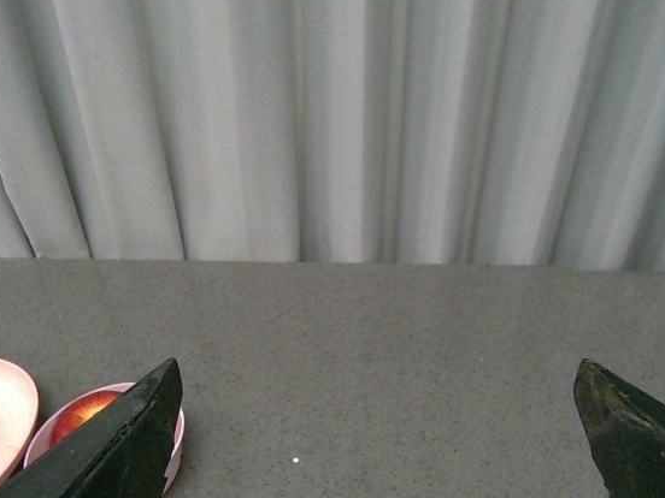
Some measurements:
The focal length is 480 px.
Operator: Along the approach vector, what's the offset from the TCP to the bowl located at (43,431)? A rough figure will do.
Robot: The remaining forward travel before the fingers are even with the bowl located at (43,431) is 19cm.
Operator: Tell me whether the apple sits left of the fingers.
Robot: yes
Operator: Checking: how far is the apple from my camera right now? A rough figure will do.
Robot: From where the picture was taken, the apple is about 42cm away.
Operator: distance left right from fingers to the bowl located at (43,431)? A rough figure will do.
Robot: The lateral shift required before the jaws line up with the bowl located at (43,431) is 25cm to the left.
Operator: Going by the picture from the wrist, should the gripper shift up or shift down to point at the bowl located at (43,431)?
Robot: Per the wrist feed, pointing the jaws at the bowl located at (43,431) needs a move down.
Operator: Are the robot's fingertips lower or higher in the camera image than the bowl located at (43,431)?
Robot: In the camera image, the robot's fingertips appear higher than the bowl located at (43,431).
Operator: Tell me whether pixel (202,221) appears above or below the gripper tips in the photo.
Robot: Pixel (202,221) appears above the gripper tips in the photo.
